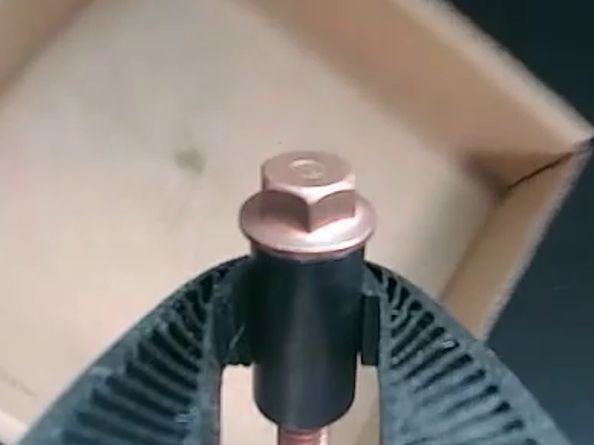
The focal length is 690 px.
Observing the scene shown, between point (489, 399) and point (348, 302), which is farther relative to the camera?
point (348, 302)

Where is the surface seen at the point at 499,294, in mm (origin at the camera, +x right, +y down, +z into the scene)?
(60, 21, 204)

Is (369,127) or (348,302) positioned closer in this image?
(348,302)

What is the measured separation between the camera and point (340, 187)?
0.356 ft

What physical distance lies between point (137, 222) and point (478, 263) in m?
0.11

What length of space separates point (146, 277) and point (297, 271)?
11.3 cm

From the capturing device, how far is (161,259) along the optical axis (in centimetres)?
21.6

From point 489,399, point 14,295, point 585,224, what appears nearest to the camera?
point 489,399

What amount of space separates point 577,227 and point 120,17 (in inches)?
6.95

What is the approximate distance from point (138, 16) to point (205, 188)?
0.06 metres

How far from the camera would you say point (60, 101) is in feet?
0.71

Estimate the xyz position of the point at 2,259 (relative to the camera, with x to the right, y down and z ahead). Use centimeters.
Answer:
(-8.4, 1.0, 20.5)

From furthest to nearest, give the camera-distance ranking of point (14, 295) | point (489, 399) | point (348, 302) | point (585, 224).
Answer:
point (585, 224) > point (14, 295) > point (348, 302) > point (489, 399)

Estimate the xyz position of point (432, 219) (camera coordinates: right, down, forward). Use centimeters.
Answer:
(4.7, -0.1, 23.7)

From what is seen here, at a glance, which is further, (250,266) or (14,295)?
(14,295)

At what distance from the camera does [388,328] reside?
0.11 meters

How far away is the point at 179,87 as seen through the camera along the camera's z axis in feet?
0.74

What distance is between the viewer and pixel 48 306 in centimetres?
20.6

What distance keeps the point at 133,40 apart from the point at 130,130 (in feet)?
0.10

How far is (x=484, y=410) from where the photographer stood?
0.09 m

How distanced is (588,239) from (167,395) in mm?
197

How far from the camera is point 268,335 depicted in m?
0.12

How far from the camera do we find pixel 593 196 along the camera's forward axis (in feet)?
0.83
